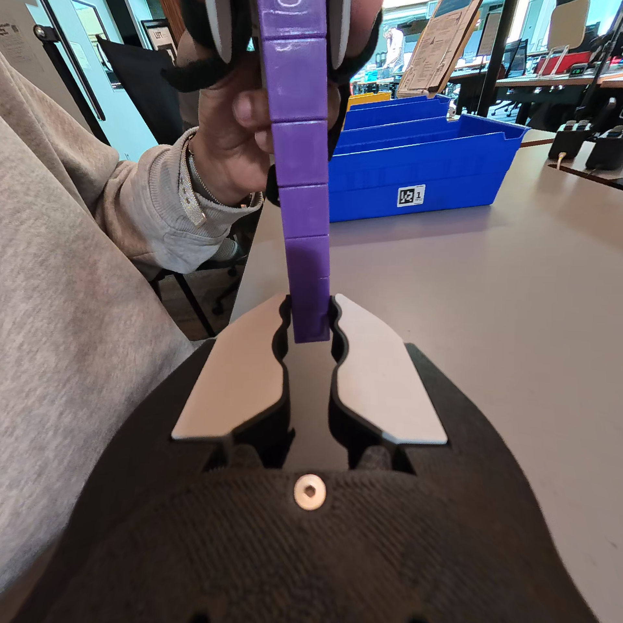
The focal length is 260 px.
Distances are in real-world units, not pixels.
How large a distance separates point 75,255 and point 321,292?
0.20m

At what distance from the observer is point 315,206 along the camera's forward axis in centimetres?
10.6

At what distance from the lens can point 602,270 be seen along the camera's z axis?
27.4 centimetres

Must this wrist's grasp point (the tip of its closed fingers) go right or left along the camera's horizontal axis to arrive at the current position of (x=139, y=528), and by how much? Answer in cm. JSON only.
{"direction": "left", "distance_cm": 2.9}

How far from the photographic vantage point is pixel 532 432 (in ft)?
0.55

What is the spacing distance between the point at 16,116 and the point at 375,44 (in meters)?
0.28

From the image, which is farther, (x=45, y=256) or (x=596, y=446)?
(x=45, y=256)

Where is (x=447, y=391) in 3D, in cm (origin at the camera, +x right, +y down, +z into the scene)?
(4.0, 2.4, 7.8)

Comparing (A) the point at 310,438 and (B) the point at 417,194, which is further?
(B) the point at 417,194

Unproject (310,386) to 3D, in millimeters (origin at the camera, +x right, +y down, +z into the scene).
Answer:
(-1, 61, 213)

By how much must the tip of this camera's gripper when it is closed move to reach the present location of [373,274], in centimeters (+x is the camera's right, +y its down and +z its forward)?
(7.7, -3.8, 17.5)

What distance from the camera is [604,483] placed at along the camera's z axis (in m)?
0.14

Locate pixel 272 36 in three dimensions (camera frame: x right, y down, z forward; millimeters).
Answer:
(-12, -83, 79)

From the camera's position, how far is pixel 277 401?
0.07 metres

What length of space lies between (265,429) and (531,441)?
18.3 centimetres

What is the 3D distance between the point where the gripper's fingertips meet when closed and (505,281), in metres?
0.25

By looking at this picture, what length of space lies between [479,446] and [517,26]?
286.48 inches

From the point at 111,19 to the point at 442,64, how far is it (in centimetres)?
513.1

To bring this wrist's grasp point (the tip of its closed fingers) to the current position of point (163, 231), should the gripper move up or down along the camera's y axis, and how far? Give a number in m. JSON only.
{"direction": "up", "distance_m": 0.076}

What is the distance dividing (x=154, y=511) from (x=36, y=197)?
0.801 feet

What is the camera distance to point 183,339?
29.0 centimetres

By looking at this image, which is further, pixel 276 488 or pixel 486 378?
pixel 486 378

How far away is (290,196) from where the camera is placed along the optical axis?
104 mm

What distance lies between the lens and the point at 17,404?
148mm

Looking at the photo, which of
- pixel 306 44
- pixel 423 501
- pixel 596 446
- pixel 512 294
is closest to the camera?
pixel 423 501

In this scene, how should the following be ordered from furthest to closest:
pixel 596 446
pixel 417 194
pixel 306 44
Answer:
pixel 417 194, pixel 596 446, pixel 306 44

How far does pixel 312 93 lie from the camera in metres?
0.09
